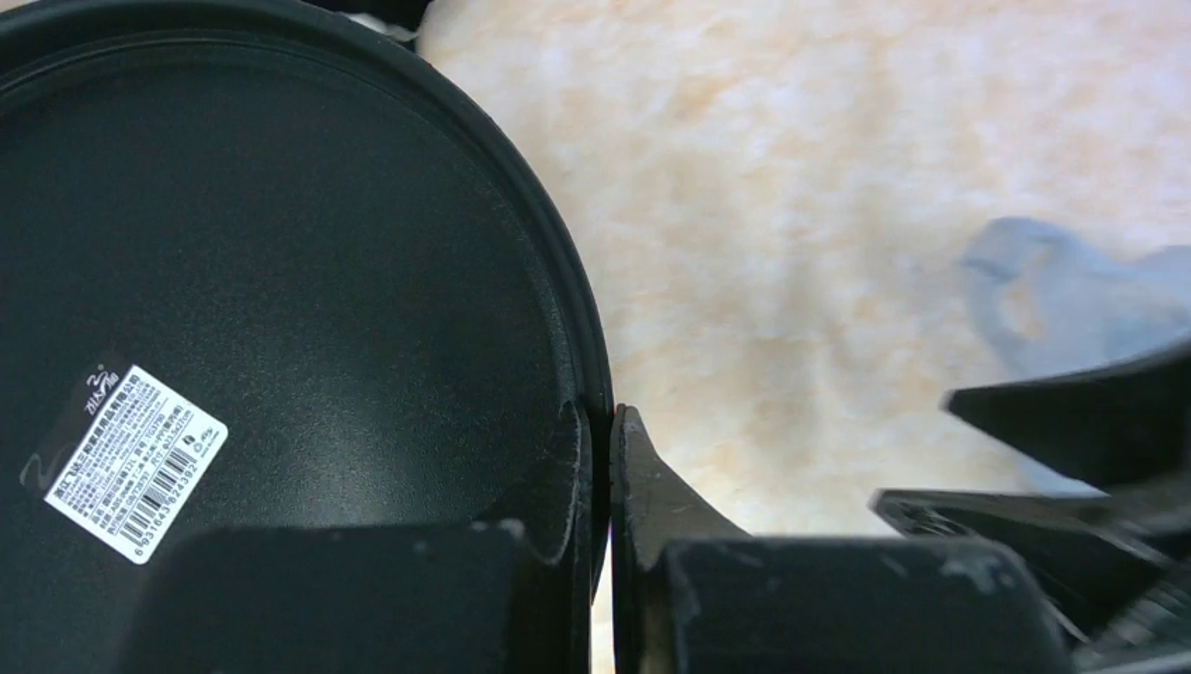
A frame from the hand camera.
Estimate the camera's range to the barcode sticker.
about 0.158 meters
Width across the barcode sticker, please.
about 0.032 meters
